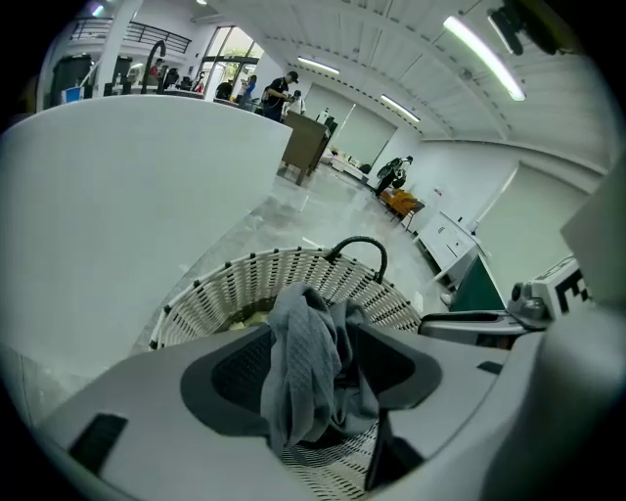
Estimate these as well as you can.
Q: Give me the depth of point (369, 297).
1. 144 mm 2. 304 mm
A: 2
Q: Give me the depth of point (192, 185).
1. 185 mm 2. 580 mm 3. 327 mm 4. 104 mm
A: 3
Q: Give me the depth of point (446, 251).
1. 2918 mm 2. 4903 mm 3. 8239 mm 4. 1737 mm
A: 4
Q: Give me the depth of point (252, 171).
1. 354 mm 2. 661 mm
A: 2
